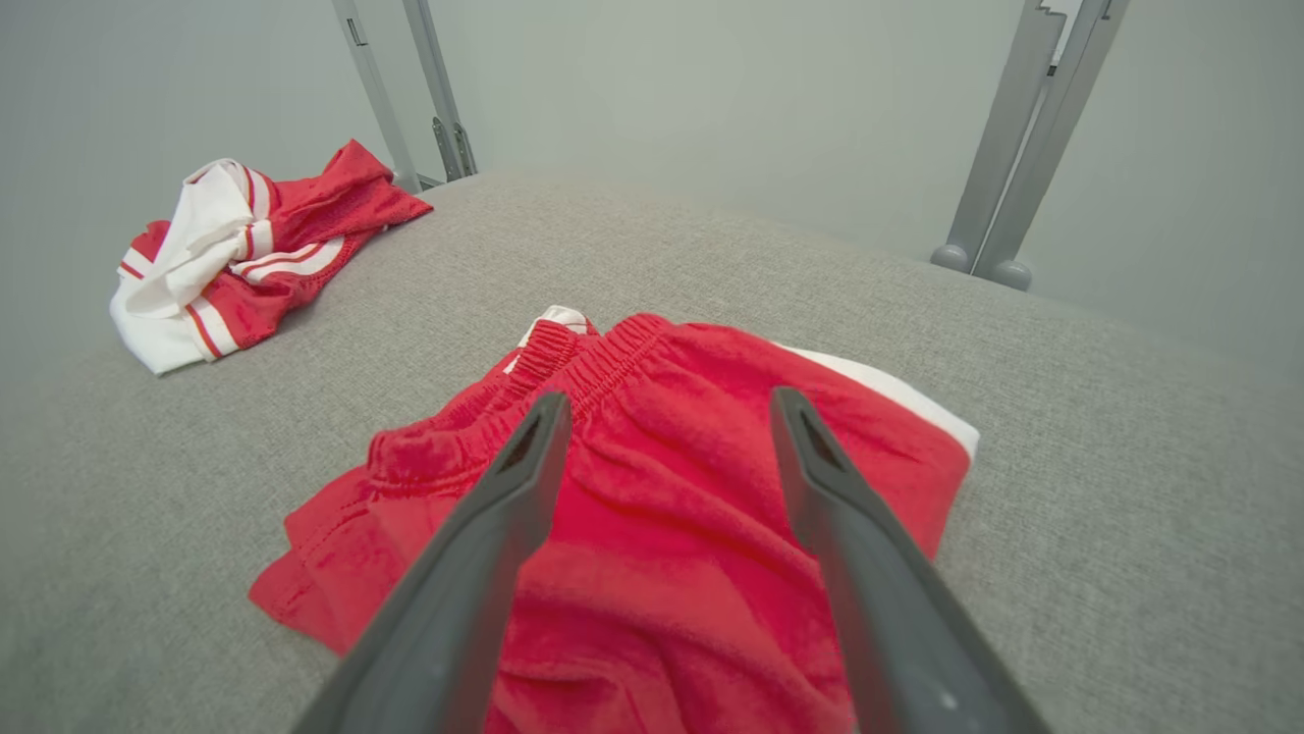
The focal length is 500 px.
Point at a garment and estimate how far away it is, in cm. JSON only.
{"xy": [219, 268], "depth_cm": 30.0}
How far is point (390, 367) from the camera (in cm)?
25.2
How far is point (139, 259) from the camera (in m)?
0.328
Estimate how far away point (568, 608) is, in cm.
11.3
